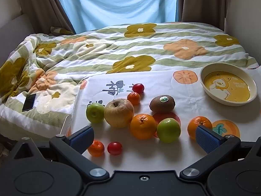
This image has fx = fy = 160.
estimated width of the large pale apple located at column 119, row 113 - 0.069 metres
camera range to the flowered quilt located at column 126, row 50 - 1.053 metres
